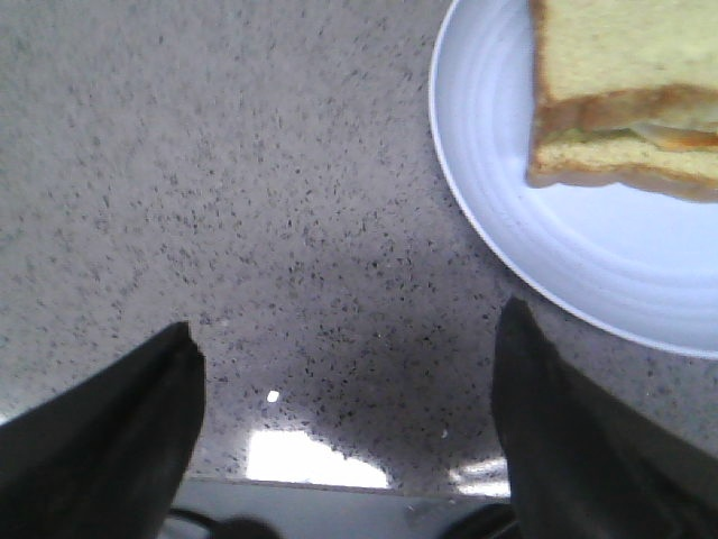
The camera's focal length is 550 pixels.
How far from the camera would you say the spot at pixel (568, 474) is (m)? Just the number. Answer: 0.084
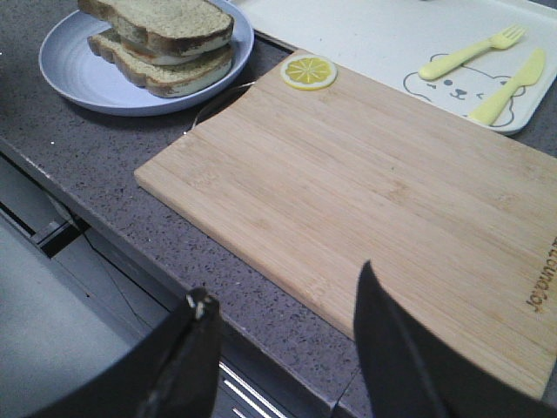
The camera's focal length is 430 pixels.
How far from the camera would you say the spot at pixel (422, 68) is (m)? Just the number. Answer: 0.467
